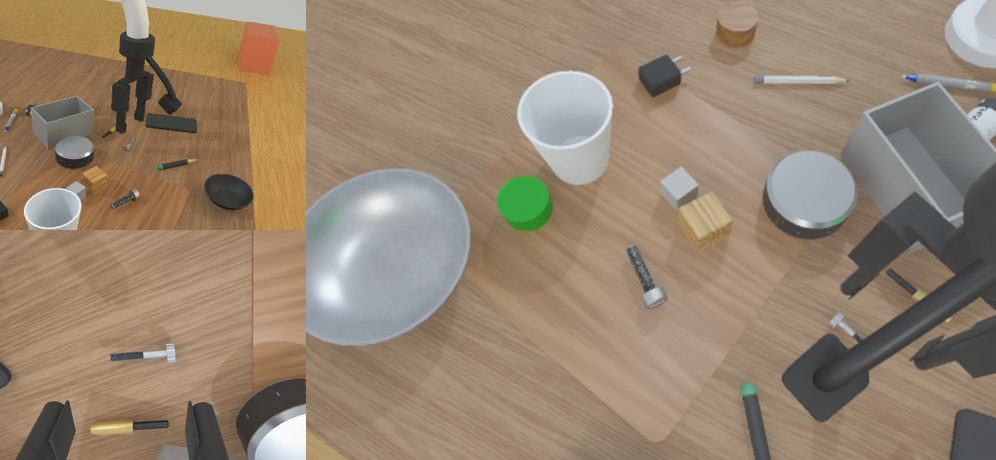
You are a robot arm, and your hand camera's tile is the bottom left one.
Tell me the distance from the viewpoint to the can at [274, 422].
16.3 centimetres.
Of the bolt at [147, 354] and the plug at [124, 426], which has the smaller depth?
The bolt.
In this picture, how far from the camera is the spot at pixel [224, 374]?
18.4 centimetres.
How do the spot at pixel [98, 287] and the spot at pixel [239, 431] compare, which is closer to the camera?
The spot at pixel [98, 287].
